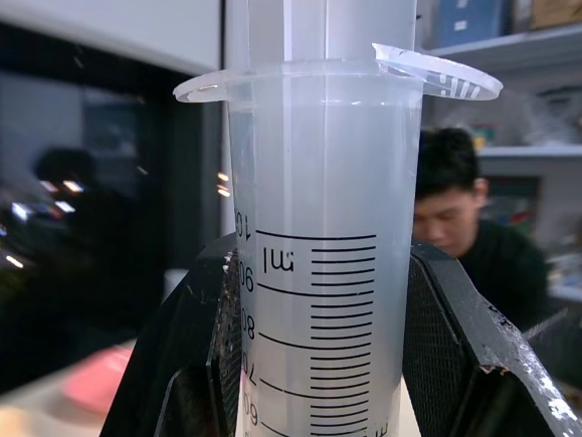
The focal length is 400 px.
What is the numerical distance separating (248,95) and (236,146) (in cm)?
1.0

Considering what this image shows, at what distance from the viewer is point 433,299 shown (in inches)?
2.86

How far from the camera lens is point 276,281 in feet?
0.249

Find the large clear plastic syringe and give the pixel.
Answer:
(325, 272)

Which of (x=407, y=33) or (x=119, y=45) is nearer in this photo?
(x=407, y=33)

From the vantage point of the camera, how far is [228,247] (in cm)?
8.7

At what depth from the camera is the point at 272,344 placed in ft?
0.258

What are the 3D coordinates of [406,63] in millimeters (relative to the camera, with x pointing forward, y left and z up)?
(68, -20, 27)

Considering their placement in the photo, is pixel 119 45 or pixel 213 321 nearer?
pixel 213 321

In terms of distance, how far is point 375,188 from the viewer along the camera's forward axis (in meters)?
0.072

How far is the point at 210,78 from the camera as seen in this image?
78mm

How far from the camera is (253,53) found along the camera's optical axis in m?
0.076

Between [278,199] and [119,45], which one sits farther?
[119,45]

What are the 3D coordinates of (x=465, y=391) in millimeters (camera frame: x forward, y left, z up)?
(61, -27, -27)

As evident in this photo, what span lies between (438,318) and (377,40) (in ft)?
0.169

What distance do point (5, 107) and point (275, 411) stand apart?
0.986 meters

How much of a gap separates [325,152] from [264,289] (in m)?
0.029

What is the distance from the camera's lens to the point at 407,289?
84mm
